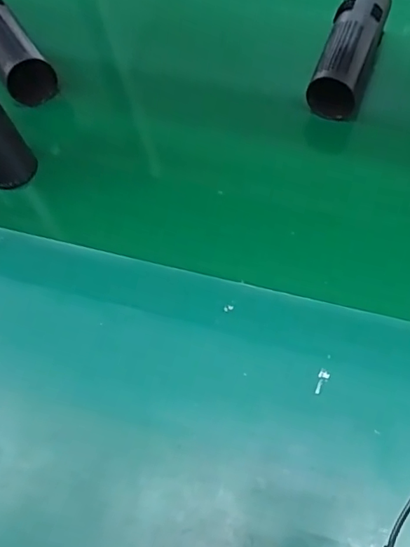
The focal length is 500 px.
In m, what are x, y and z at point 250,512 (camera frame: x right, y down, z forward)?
(0.036, 0.190, 0.371)

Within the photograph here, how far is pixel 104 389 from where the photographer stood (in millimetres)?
433

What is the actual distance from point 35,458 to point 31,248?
0.21 metres

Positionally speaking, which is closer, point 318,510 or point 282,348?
point 318,510

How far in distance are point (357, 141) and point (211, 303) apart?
300mm

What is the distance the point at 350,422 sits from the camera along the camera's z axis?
39.6 centimetres

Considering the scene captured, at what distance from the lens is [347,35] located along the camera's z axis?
56.5cm

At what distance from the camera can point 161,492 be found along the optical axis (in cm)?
38.5

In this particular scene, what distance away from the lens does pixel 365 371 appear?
1.367 ft

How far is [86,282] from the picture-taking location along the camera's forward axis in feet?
1.63

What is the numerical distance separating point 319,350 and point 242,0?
0.56 m

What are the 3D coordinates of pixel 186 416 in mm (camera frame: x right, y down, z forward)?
(-16, 122, 416)

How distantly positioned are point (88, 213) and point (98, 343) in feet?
0.90

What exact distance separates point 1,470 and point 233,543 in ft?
0.65

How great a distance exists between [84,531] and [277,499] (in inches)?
5.94

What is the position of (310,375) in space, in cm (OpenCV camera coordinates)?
(9.3, 9.0, 42.1)

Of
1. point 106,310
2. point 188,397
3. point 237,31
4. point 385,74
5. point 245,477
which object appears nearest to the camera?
point 245,477

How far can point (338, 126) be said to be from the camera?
619 millimetres

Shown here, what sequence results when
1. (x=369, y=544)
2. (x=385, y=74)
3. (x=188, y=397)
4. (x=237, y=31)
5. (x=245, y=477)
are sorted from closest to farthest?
(x=369, y=544), (x=245, y=477), (x=188, y=397), (x=385, y=74), (x=237, y=31)

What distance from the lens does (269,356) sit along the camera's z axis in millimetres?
435

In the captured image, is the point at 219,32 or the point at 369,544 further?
the point at 219,32

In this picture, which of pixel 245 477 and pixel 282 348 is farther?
pixel 282 348

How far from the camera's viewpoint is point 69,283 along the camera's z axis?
49.9cm
